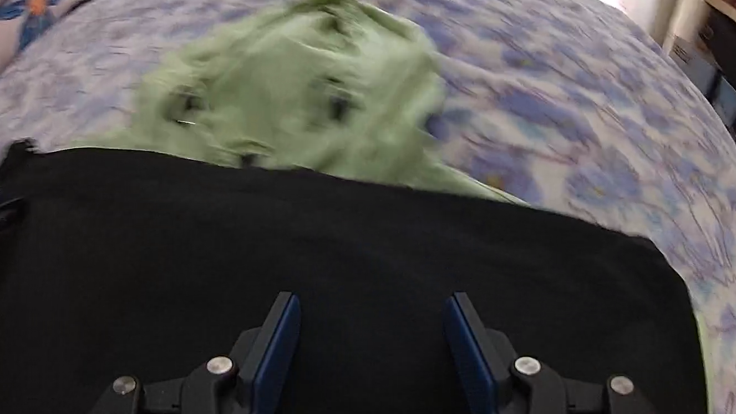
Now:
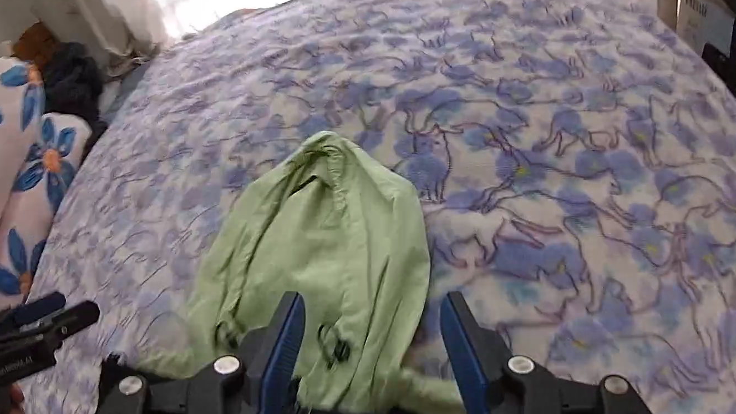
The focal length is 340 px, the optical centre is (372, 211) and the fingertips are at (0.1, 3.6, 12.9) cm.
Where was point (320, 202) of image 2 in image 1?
[328, 31]
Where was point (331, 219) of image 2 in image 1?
[340, 42]
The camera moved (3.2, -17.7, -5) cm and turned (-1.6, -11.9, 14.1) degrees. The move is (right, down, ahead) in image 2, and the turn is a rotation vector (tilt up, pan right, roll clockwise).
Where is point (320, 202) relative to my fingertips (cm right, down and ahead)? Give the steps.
In image 1: (328, 31)
Lens distortion: too large to triangulate
Estimated depth: about 35.3 cm
Right of the camera = (x - centre x) * depth / focal length = (320 - 372) * 35.3 / 340 = -5.4 cm
Down from the camera = (y - centre y) * depth / focal length = (202 - 211) * 35.3 / 340 = -0.9 cm
Offset = (right, down, depth) - fingertips = (-5.4, -0.9, 35.3) - (0.1, 3.6, 12.9) = (-5.5, -4.5, 22.4) cm
Would the fingertips close on that exact spot? no
